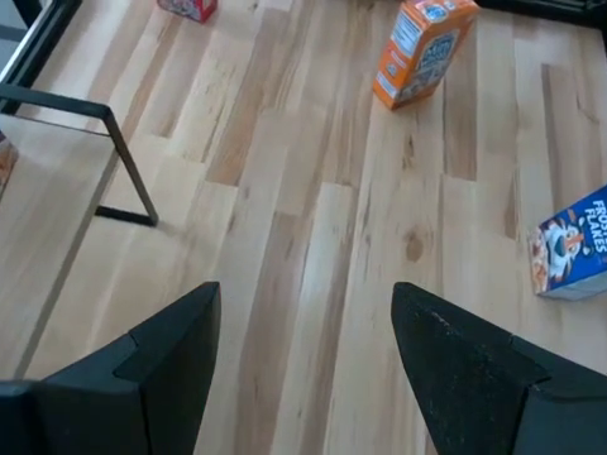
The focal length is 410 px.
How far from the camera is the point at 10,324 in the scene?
0.226m

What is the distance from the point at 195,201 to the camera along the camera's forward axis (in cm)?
43.5

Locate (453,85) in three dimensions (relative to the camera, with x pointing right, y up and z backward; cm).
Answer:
(19.4, 18.6, -54.9)

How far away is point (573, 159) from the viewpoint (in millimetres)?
521

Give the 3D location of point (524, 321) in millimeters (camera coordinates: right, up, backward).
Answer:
(221, -95, -427)

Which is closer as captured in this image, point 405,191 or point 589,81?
point 405,191

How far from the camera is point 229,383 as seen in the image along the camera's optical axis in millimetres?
365

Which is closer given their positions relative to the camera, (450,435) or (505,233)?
(450,435)

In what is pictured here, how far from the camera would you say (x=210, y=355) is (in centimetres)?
9.2

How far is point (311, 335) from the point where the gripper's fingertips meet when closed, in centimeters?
29.5

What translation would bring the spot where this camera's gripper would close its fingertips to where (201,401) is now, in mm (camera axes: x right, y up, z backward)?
(-24, -17, 24)

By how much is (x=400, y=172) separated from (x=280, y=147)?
14.2cm

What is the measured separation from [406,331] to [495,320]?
0.372 metres

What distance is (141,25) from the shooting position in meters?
0.530

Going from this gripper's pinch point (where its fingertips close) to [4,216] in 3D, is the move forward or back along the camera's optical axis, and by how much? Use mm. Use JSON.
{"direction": "forward", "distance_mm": 141}

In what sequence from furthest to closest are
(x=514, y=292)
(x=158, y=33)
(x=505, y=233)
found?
(x=158, y=33) > (x=505, y=233) > (x=514, y=292)

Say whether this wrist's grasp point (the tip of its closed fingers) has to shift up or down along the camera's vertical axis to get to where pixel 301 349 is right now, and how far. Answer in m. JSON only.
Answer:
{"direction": "down", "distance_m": 0.095}

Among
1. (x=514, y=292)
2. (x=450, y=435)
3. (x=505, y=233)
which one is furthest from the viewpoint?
(x=505, y=233)

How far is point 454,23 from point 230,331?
15.11 inches

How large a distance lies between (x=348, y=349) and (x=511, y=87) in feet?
1.361

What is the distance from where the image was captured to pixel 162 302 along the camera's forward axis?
0.387 meters

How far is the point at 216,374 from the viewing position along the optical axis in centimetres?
36.8

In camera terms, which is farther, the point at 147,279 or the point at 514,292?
the point at 514,292

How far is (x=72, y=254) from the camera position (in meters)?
0.254

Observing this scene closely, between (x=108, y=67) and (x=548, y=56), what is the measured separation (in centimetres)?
59.4

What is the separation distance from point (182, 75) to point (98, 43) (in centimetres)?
12.3

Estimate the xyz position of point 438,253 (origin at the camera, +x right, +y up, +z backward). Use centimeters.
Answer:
(14.2, -2.8, -44.6)
